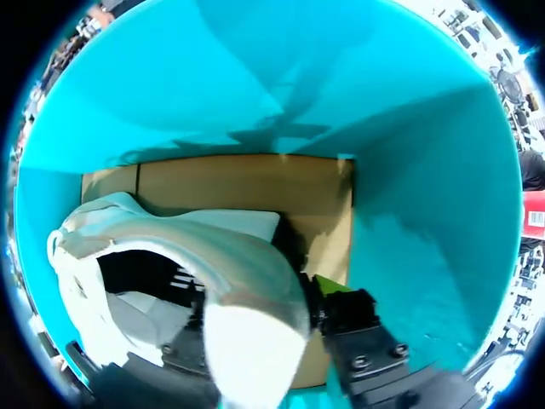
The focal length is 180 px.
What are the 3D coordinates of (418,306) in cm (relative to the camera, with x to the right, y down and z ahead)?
(6.6, 4.8, 6.0)

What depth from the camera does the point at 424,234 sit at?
0.065m

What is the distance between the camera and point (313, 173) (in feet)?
0.477

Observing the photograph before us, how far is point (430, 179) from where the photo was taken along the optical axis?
0.061 m

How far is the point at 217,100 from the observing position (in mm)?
66

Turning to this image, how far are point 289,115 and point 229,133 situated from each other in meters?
0.042

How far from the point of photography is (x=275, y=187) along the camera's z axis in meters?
0.144

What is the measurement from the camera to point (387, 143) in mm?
93

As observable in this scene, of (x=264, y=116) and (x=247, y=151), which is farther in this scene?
(x=247, y=151)

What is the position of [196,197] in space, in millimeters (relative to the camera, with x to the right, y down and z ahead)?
(-75, -11, 140)

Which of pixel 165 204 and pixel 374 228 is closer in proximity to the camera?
pixel 374 228

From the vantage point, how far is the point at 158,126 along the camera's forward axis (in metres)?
0.078

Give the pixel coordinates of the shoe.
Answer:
[248, 290]

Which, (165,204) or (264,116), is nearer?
(264,116)

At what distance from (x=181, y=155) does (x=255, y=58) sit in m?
0.120

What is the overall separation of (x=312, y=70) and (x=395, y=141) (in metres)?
0.067

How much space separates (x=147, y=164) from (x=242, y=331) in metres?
0.173

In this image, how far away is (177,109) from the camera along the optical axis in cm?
6.7
